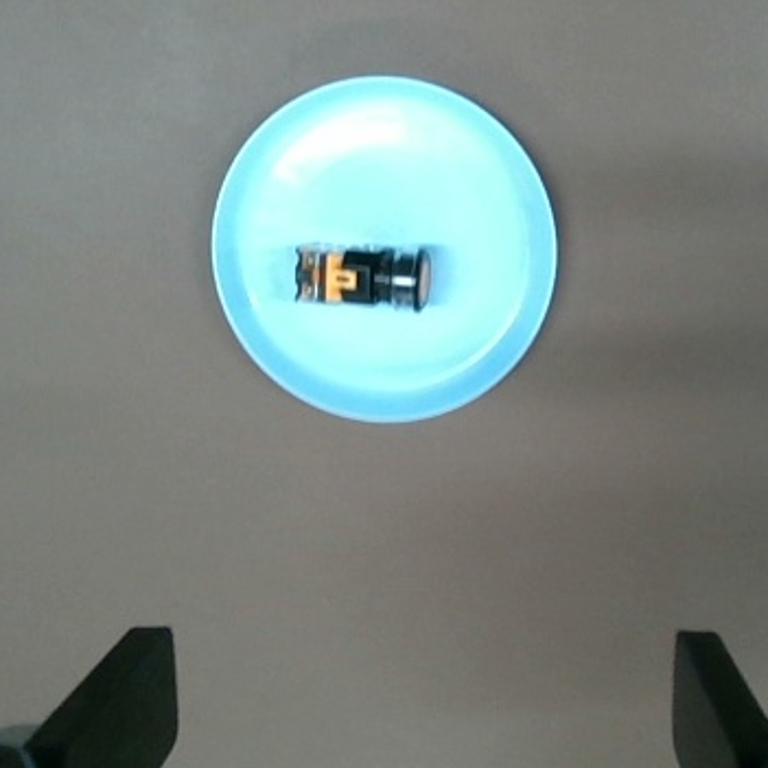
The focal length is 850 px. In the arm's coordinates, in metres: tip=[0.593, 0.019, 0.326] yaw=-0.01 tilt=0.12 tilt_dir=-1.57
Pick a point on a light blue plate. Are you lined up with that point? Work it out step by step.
Light blue plate: at (394, 163)
Going straight down, the gripper lands at: (458, 348)
Error right in the picture ≈ -0.031 m
Error up in the picture ≈ 0.103 m
Picture right, in the arm's axes = (cos(yaw), sin(yaw)) = (cos(-0.01), sin(-0.01)) = (1.000, -0.010)
Picture up, in the arm's axes = (-sin(yaw), cos(yaw)) = (0.010, 1.000)
Move = error right × picture right + error up × picture up = -0.031 × (1.000, -0.010) + 0.103 × (0.010, 1.000) = (-0.030, 0.103) m
New position = tip + move = (0.593, 0.019) + (-0.030, 0.103) = (0.563, 0.122) m
Length of the move = √((-0.030)² + 0.103²) = 0.107 m
Lined up (within 0.02 m)? 0.107 ≥ 0.02, so no
